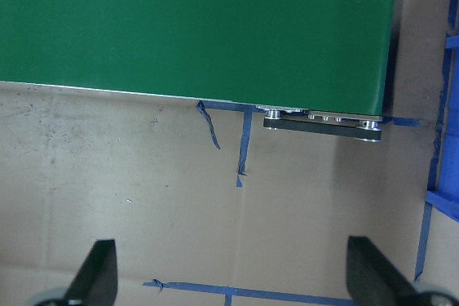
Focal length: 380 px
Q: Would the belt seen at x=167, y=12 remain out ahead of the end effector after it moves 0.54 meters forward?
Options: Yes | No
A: No
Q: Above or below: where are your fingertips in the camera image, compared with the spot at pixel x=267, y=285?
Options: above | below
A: above
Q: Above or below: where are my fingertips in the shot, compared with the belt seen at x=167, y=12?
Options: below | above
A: below
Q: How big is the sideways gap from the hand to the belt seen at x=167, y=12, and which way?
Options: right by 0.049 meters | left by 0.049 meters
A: left by 0.049 meters
